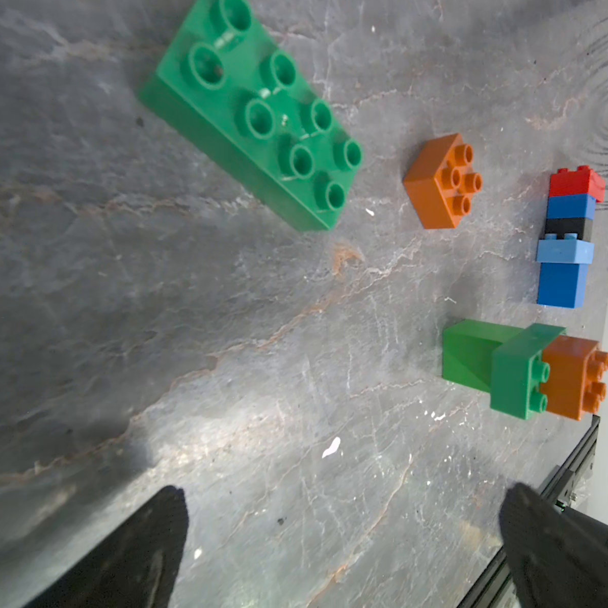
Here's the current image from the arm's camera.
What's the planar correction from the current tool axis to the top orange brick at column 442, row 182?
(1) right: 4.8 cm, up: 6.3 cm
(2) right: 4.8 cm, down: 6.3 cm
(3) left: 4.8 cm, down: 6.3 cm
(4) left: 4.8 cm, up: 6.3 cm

1

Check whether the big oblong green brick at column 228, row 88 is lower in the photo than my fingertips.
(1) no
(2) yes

1

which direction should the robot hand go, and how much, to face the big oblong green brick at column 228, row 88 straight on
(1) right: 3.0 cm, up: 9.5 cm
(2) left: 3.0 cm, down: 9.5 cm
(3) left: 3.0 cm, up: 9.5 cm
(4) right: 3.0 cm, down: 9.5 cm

3

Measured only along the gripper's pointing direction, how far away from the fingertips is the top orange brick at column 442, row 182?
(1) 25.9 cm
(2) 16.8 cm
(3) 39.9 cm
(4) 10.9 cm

4

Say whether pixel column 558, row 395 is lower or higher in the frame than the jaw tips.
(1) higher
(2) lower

1

